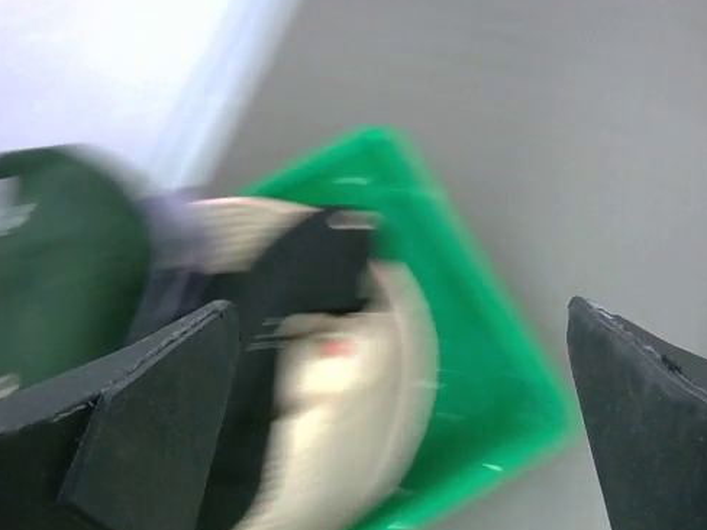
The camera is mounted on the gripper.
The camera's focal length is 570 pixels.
- What distance separates the spot at pixel (474, 293) from the camera? A rough figure will do.
- 363 mm
- What distance separates the spot at pixel (616, 49) from the camera? A rough figure will do.
- 460 mm
- What distance separates the spot at pixel (180, 94) from the camera? A rough figure will do.
- 562 mm
- What distance separates the spot at pixel (607, 398) from the camera? A rough figure will do.
- 116 mm
- What distance separates the spot at pixel (422, 407) from the camera? A rough figure will do.
- 390 mm
